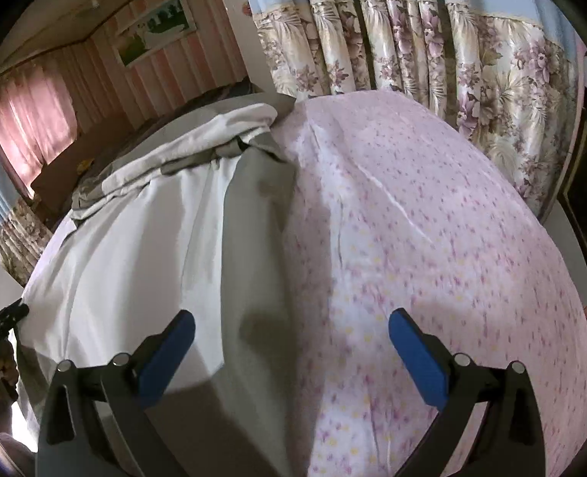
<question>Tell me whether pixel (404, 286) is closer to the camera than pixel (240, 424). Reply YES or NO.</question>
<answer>NO</answer>
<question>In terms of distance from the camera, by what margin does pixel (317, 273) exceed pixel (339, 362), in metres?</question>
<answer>0.046 m</answer>
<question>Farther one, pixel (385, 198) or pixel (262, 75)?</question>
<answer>pixel (262, 75)</answer>
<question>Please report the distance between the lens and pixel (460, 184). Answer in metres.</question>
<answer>0.179 m</answer>
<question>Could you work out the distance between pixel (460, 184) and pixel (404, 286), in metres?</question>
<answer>0.130 m</answer>
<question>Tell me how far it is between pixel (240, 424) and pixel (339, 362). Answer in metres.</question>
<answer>0.067 m</answer>
